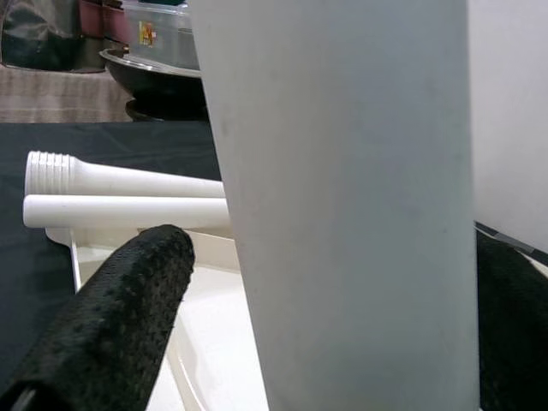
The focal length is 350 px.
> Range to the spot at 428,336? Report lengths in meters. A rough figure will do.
approx. 0.06 m
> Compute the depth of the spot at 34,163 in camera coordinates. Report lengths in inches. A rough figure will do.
approx. 11 in
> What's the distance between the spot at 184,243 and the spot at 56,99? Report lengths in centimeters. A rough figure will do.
approx. 103 cm
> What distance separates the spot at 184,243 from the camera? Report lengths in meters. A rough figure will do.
approx. 0.10 m
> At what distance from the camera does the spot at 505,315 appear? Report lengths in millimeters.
approx. 65 mm
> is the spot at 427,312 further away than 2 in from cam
yep
